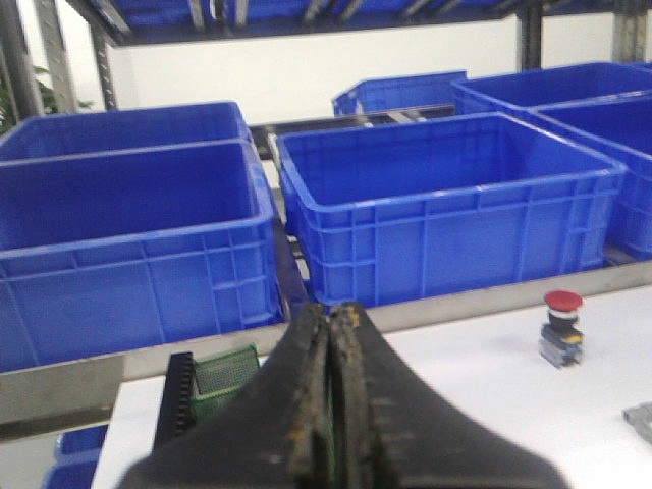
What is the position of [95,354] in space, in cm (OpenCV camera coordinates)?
(-26.9, 15.3, 58.4)

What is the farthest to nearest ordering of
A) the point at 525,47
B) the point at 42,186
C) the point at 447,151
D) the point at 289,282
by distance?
the point at 525,47 → the point at 447,151 → the point at 42,186 → the point at 289,282

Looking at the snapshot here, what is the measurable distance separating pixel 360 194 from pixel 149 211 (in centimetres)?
36.5

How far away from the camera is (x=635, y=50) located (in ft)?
5.968

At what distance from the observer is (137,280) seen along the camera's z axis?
0.555 meters

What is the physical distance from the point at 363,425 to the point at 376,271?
1.809 feet

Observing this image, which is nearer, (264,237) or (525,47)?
(264,237)

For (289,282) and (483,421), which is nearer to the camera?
(483,421)

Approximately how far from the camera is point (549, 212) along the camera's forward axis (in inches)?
25.45

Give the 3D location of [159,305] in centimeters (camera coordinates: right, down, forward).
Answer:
(-19.2, 9.5, 57.4)

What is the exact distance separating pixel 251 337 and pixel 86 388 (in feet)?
0.642

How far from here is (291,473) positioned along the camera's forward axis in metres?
0.054

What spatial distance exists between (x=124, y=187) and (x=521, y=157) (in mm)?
670

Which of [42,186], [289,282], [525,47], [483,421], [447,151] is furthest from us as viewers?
[525,47]

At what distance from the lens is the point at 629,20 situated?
5.897 feet

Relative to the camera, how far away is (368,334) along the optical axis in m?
0.100

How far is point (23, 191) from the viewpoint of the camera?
30.87 inches

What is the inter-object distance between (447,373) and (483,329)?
0.109 metres

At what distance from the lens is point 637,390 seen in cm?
50.6

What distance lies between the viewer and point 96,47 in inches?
82.31

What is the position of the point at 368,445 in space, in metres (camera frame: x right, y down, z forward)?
(0.006, 0.032, 0.071)

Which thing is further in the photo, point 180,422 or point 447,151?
point 447,151

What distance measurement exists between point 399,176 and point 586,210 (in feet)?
1.098
